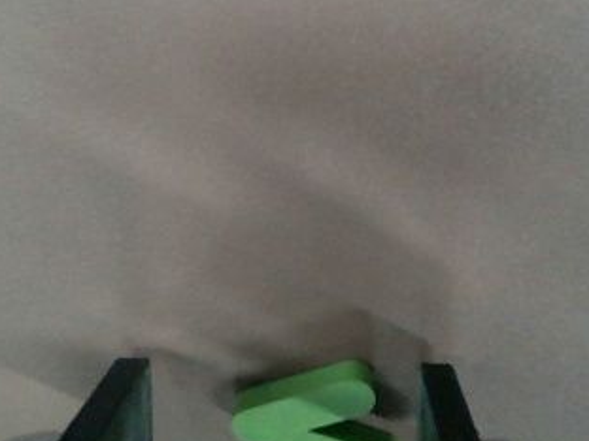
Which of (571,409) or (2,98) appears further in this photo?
(571,409)

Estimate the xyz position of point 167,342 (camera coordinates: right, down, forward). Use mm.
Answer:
(-27, 25, 158)

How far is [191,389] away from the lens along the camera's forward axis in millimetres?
164

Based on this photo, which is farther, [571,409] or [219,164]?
[571,409]

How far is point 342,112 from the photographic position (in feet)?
0.443

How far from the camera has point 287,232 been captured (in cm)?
14.6

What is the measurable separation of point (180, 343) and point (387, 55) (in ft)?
0.245

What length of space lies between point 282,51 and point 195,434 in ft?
0.290

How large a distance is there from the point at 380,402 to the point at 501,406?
0.026 metres

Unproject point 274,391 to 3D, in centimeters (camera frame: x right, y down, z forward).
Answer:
(-0.4, 3.6, 16.0)

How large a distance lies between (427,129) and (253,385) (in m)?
0.068

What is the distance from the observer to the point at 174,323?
156 mm

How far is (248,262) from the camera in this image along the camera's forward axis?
15.0 centimetres

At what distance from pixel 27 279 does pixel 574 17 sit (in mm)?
118

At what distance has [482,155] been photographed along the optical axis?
0.138m

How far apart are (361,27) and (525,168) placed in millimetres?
42

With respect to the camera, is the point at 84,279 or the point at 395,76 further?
the point at 84,279

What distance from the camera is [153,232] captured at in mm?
147

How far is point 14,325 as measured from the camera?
158mm

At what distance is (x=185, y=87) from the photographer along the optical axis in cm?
13.4

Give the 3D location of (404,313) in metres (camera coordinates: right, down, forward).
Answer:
(0.023, 0.019, 0.153)
